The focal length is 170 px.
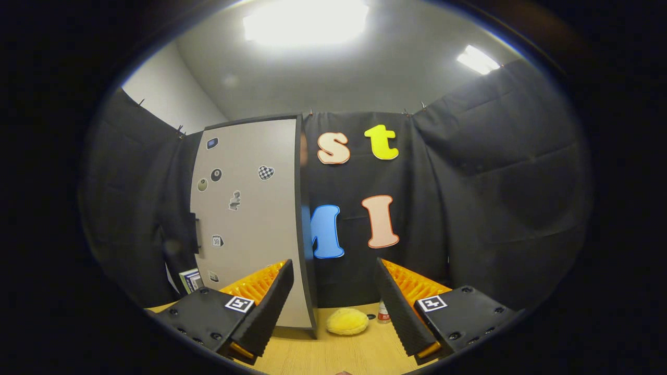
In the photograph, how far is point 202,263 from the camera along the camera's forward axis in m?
0.318

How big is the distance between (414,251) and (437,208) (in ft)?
0.899

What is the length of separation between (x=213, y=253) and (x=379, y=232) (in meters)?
0.669

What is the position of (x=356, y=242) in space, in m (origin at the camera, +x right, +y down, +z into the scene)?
(0.081, 0.251, 0.746)

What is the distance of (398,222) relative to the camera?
77.3 centimetres

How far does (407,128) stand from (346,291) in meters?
1.050

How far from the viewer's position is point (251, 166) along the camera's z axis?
1.234 ft

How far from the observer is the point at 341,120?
852 mm

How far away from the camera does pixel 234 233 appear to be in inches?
13.59

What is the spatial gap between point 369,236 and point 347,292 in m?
0.340

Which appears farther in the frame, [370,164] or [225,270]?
[370,164]

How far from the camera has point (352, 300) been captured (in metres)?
0.688

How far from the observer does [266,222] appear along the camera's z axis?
14.08 inches

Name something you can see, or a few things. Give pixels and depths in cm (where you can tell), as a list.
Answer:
- cabinet (250, 219): 35.5 cm
- table (333, 354)

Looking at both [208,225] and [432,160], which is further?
[432,160]

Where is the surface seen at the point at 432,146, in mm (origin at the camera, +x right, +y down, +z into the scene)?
(520, -308, 816)

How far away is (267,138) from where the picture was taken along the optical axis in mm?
391
